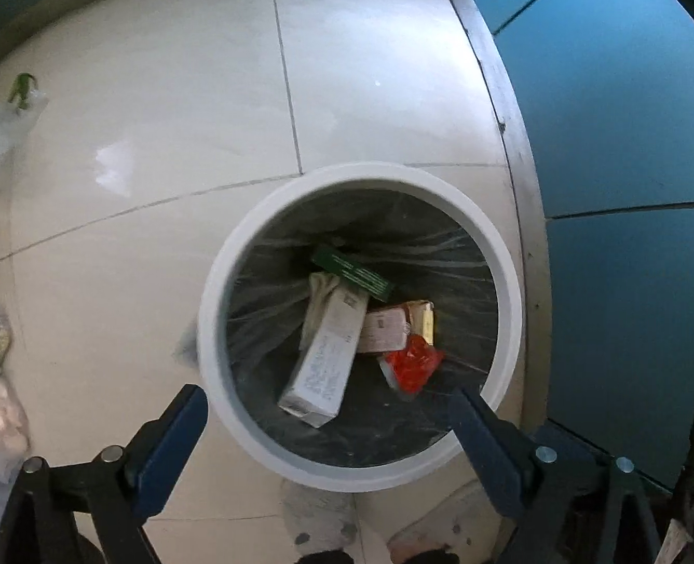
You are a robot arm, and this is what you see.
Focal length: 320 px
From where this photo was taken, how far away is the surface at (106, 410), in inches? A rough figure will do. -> 15 in
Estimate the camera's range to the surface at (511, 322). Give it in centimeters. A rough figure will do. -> 23 cm
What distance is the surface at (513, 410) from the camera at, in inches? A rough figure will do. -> 21 in
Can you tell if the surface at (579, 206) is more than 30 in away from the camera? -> No
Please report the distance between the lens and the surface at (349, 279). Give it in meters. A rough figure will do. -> 0.34 m
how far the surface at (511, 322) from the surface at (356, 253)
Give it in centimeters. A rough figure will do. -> 18 cm
